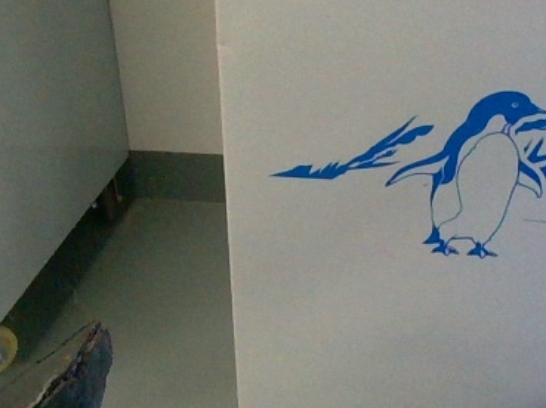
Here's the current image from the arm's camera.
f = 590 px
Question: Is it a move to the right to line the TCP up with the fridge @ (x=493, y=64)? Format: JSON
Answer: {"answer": true}

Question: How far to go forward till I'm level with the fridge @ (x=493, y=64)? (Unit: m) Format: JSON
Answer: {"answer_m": 0.277}

